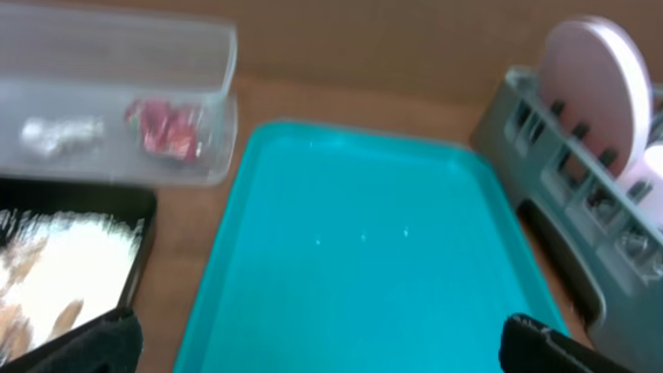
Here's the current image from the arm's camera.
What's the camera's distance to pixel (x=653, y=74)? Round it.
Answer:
Around 65 cm.
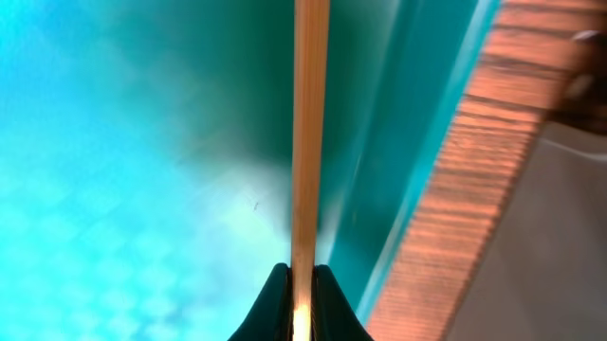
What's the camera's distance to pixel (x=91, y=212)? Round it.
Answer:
Around 11 cm.
